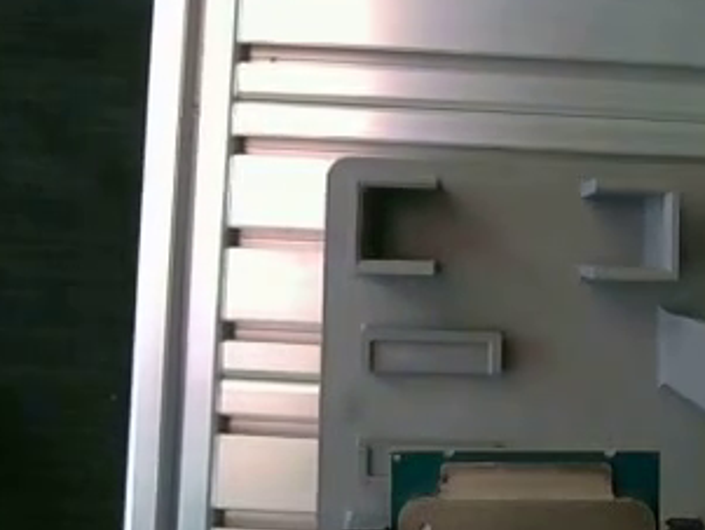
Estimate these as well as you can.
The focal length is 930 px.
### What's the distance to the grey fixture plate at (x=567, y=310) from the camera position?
387 millimeters from the camera.

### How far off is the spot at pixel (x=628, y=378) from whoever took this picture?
Maybe 385 millimeters.

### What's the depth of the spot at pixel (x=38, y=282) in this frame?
The depth is 1313 millimeters.

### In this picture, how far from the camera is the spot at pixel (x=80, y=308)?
Roughly 1305 millimeters.

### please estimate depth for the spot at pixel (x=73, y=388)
Close to 1307 millimeters.

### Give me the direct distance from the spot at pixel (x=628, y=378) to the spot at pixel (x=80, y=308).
My estimate is 1036 millimeters.

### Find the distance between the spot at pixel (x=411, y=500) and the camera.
156 millimeters or so.

